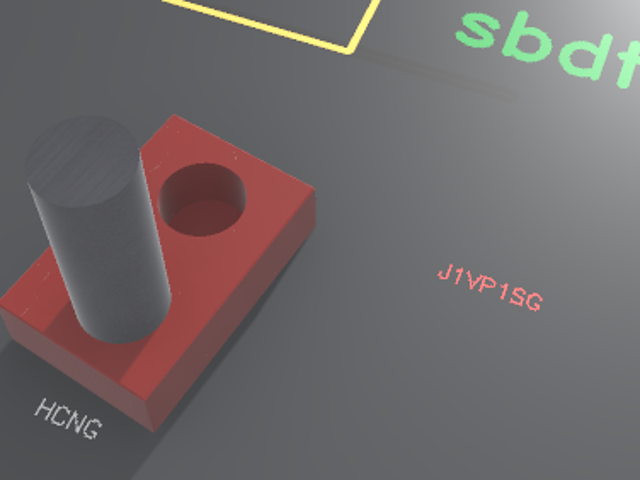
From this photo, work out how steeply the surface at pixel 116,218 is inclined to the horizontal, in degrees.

90

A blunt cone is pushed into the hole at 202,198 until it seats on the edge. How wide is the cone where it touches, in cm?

3

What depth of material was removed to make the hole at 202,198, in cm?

2

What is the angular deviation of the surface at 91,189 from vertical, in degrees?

90

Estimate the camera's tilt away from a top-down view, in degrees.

33

